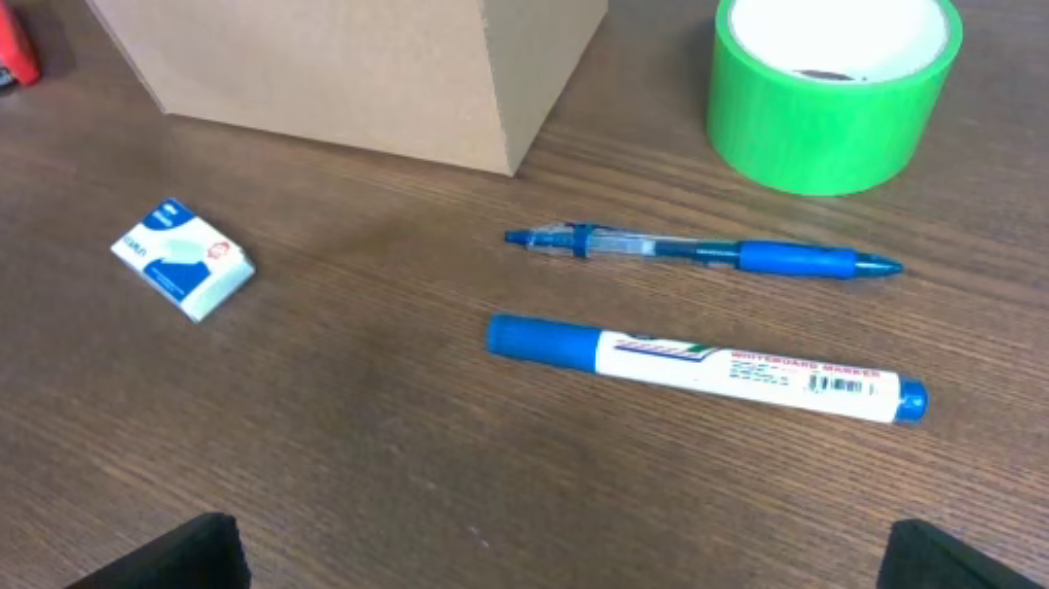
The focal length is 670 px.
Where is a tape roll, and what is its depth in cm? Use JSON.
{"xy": [839, 29], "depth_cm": 29.2}
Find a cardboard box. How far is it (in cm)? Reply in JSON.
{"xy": [390, 44], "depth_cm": 24.6}
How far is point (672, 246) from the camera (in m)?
0.25
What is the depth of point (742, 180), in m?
0.28
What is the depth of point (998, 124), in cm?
28.3
